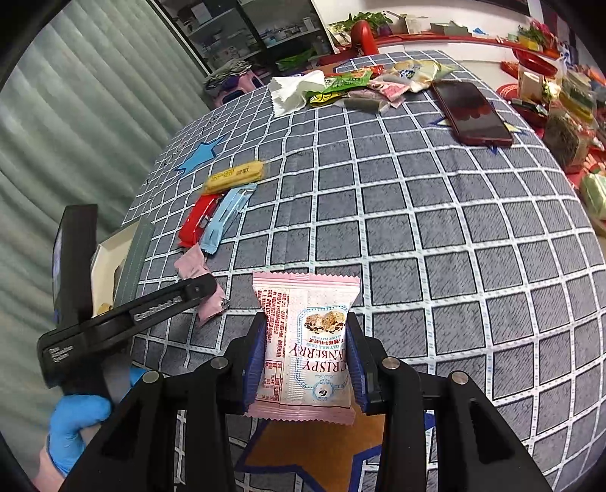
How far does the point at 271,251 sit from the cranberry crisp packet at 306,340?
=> Approx. 4.6 in.
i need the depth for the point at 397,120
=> Approx. 9.2 in.
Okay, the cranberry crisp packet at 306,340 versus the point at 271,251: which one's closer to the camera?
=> The cranberry crisp packet at 306,340.
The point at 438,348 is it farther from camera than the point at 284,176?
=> No.
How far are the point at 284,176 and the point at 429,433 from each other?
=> Approx. 10.8 in.
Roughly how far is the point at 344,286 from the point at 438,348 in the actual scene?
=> Approx. 3.1 in.
